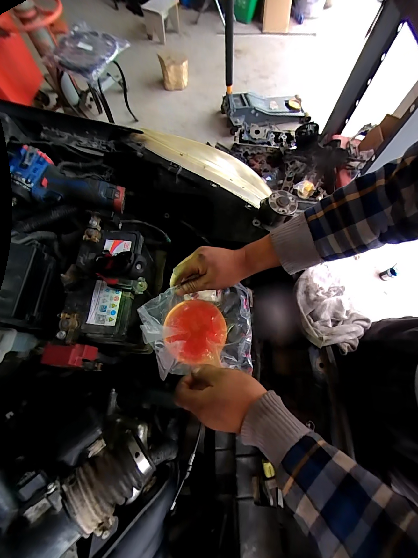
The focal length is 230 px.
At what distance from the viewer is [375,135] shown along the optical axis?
136.7 centimetres

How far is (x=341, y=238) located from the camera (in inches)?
12.80

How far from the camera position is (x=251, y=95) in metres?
1.650

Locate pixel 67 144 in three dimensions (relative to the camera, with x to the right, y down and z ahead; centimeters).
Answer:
(-31.6, -30.1, 51.4)

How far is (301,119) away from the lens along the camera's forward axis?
5.693 feet

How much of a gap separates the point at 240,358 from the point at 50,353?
1.029 feet

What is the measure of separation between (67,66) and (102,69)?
171mm

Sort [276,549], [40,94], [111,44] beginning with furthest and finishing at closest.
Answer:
1. [40,94]
2. [111,44]
3. [276,549]

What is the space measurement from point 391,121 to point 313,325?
5.067ft

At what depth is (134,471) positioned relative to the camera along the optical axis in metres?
0.333

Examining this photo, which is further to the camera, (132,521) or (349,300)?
(349,300)

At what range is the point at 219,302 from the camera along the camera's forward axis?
0.413 meters

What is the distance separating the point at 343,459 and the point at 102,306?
42.3 cm

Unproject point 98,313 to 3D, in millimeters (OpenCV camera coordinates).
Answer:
(-211, 67, 441)

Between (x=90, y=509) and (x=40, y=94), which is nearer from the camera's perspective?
(x=90, y=509)

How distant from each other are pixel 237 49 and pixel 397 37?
1327 millimetres

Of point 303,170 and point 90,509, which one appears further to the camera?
point 303,170

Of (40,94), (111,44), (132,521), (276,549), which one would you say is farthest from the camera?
(40,94)

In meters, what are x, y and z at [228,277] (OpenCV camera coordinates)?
(0.032, -0.002, 0.382)

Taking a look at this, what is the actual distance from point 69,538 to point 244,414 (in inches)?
10.57

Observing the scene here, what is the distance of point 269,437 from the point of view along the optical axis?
0.249 metres

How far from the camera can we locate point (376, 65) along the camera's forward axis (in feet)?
4.085

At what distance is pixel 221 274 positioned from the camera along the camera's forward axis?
376mm
